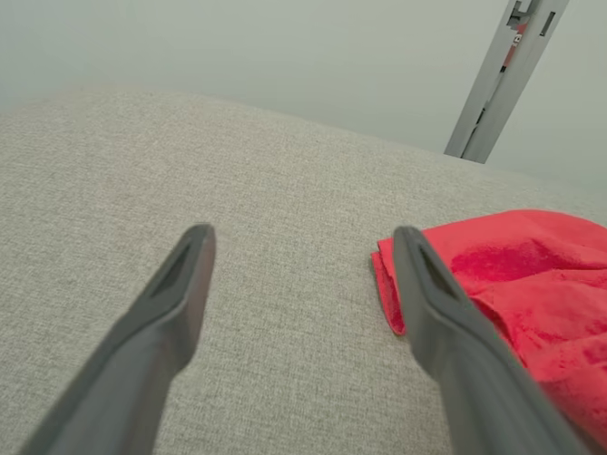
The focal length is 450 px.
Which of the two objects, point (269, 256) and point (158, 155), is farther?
point (158, 155)

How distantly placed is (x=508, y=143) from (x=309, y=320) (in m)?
0.641

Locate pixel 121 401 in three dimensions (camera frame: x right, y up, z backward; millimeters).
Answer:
(-27, -26, -66)

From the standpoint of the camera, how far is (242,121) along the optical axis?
0.417 meters

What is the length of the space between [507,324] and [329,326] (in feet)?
0.281

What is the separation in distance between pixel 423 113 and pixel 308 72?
20.0 centimetres

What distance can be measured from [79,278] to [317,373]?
0.133 meters

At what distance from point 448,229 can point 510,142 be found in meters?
0.554

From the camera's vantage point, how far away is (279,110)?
744 millimetres

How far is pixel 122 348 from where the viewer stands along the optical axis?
72 mm

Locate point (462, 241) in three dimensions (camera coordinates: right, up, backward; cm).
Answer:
(9.4, -0.8, -26.0)

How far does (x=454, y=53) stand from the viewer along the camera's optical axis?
0.668m

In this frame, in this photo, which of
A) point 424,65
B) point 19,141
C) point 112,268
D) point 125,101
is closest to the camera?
point 112,268

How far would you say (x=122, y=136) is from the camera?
0.353 m

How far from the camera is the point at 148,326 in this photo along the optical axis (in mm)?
76

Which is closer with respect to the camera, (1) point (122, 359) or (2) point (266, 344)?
(1) point (122, 359)

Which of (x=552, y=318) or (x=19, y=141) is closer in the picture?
(x=552, y=318)

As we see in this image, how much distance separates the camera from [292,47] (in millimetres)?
685

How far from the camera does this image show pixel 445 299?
0.081 m

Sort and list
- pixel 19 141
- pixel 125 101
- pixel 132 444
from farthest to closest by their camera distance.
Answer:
pixel 125 101 → pixel 19 141 → pixel 132 444

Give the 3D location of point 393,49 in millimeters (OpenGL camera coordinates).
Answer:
(140, 276, -673)

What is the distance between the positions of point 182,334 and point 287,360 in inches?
5.51

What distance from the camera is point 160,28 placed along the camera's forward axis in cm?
69.0
